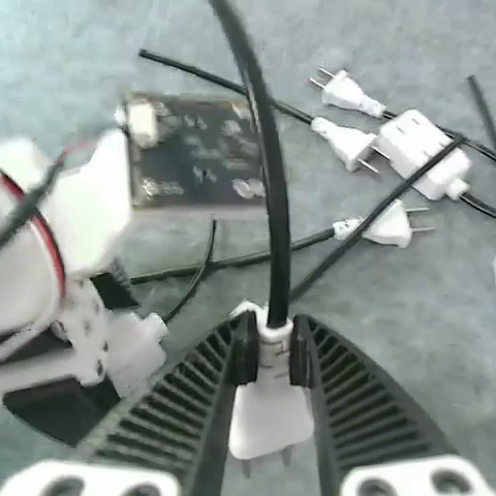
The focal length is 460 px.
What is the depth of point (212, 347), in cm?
11.1
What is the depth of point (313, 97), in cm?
30.9
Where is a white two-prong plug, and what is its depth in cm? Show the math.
Position in the image: (342, 93)
Edge pixels: (343, 108), (351, 79)
Apparent size = √((351 - 343)² + (108 - 79)²) = 30 px
Actual size ≈ 1.9 cm
Depth = focal length × actual size / apparent size = 460 × 1.9 / 30 = 29.1 cm
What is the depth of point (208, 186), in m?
0.118
